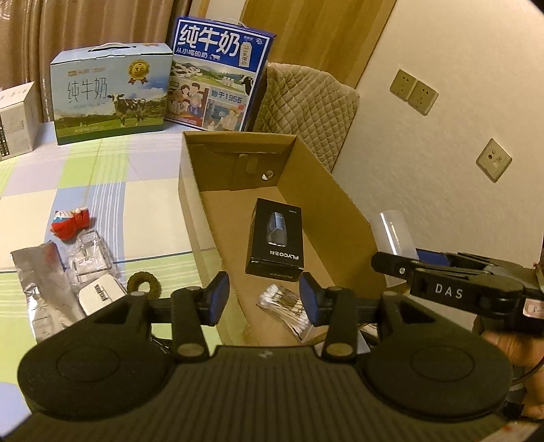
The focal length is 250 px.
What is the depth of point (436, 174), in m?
0.62
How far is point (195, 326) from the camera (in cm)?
7.2
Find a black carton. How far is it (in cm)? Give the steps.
Location: (274, 249)
Edges: (249, 236), (302, 242)
Size in the image = sqrt((302 - 249)^2 + (242 - 236)^2) = 53 px
Real size ≈ 8.2 cm
Distance = focal length * real size / size in the image = 250 * 8.2 / 53 = 38.7 cm
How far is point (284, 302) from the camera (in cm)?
32.8
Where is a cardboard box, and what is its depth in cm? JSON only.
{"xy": [110, 89], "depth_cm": 41.0}
